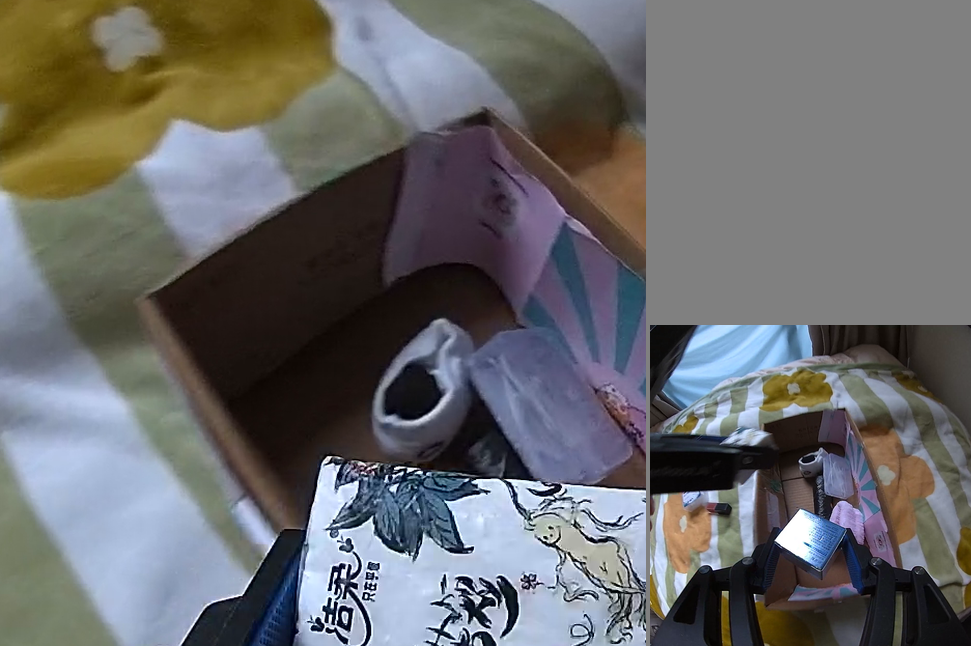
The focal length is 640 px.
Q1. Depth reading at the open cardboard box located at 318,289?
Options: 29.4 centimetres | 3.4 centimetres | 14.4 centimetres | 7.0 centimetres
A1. 29.4 centimetres

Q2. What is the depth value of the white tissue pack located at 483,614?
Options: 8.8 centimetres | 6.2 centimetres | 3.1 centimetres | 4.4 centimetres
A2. 8.8 centimetres

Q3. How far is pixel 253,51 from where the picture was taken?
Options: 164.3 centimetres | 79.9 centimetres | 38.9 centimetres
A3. 38.9 centimetres

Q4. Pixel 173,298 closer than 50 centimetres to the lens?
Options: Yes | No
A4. Yes

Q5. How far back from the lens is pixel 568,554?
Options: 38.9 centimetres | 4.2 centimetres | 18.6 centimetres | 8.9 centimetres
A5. 8.9 centimetres

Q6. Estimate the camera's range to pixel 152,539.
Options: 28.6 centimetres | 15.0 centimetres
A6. 28.6 centimetres

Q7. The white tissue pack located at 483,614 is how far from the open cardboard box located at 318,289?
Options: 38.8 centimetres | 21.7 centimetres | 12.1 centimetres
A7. 21.7 centimetres

